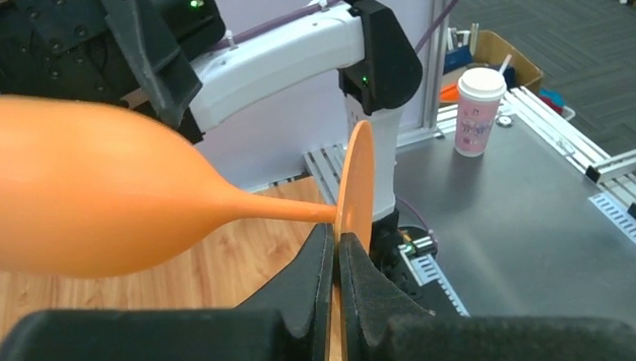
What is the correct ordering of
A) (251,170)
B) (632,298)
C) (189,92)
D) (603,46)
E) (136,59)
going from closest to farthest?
(136,59) < (189,92) < (632,298) < (251,170) < (603,46)

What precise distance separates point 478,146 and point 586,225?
0.251m

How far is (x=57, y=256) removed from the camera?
0.544ft

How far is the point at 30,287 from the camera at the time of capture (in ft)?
2.557

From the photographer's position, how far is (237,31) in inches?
29.07

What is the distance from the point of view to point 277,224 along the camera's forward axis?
83.4 cm

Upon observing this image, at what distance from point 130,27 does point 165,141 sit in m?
0.085

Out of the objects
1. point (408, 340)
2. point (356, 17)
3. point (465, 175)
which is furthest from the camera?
point (465, 175)

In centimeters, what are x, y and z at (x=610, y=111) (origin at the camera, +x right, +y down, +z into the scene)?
(157.2, -37.2, 227.2)

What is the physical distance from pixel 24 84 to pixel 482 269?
67.3 cm

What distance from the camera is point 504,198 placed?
825 mm

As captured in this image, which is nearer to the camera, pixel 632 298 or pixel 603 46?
pixel 632 298

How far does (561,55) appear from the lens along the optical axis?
8.874 feet

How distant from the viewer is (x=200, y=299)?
73.2cm

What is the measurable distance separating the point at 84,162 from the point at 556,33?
338.8 cm

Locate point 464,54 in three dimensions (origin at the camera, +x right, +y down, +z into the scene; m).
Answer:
(0.637, -0.546, 1.869)

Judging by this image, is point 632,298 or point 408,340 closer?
point 408,340

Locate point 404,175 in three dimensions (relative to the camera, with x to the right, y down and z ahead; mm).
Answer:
(179, -11, 895)

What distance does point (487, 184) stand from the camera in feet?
2.806

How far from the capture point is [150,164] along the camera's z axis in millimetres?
172

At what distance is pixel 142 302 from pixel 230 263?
15.4 centimetres

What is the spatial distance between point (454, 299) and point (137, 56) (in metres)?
0.609

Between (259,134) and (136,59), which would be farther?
(259,134)
